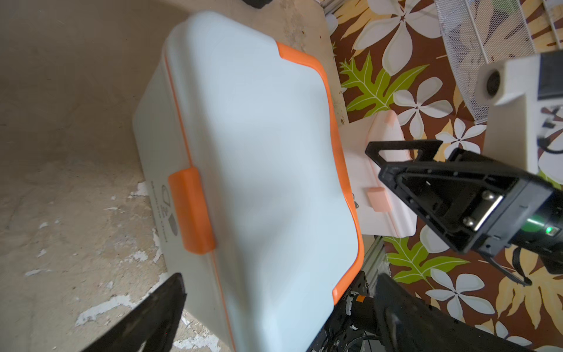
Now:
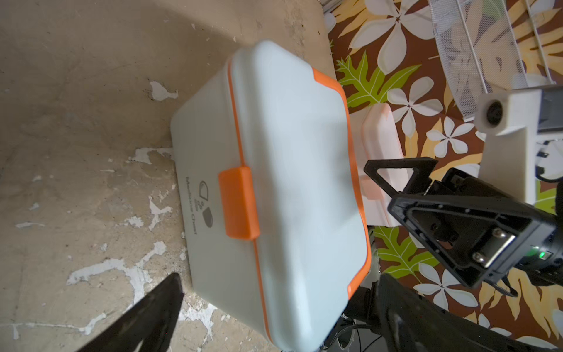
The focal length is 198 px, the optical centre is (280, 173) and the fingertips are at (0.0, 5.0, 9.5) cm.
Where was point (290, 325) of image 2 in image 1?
out of view
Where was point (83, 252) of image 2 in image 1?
[90, 292]
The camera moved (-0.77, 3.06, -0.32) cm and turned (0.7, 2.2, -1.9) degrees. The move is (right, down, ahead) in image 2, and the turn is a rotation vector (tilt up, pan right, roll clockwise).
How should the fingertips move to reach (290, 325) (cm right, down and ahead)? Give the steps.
Same point in image 1: out of view, so can't triangulate
Depth by eye ≈ 12.6 cm
Right of the camera ≈ 0.6 cm
Down from the camera ≈ 9.1 cm
From the fingertips = (right, down, depth) - fingertips = (0.6, 9.1, 12.6) - (0.0, 5.0, 9.5) = (0.6, 4.1, 3.1) cm
Between the fingers? no
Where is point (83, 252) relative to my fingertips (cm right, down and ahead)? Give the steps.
Same point in image 1: (90, 292)
Lens distortion: small
Corrected for the turn = (90, 292) rotated by (-0.7, -2.2, 1.9) degrees = (69, 293)
Parallax in y = 293 - 252 = 41 px
Pixels from centre = 293 - 173 = 120 px
Depth = (focal length · move down - pixels from centre · move ahead) / parallax = (198 · 3.06 - 120 · (-0.32)) / 41 = (605.88 - (-38.4)) / 41 = 644.28 / 41 = 15.7 cm
Right of the camera ≈ -15.7 cm
Down from the camera ≈ 5.9 cm
From the fingertips = (right, down, depth) - fingertips = (-15.7, 5.9, 15.7) - (0.0, 5.0, 9.5) = (-15.7, 0.9, 6.2) cm
Between the fingers? no
